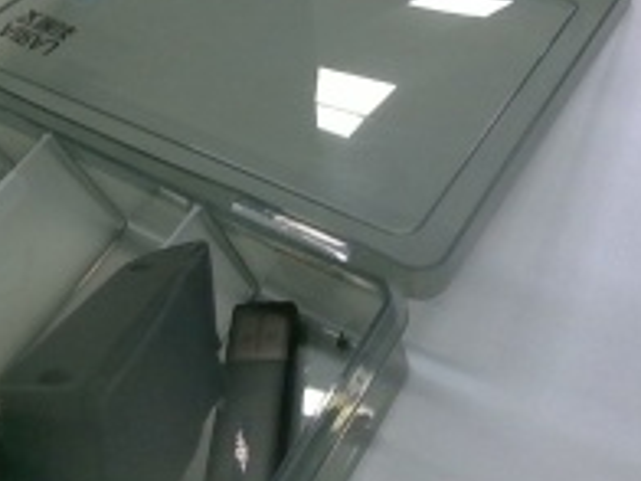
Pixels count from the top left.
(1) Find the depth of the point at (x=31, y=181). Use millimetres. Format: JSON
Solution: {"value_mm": 178}
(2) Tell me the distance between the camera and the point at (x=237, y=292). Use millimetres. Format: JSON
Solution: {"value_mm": 181}
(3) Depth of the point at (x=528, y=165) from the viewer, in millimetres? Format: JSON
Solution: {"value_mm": 190}
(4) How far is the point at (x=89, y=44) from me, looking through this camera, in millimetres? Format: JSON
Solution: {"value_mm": 256}
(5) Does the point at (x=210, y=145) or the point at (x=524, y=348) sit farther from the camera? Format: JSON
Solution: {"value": "point at (x=210, y=145)"}
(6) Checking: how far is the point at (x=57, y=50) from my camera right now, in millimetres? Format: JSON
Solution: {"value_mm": 236}
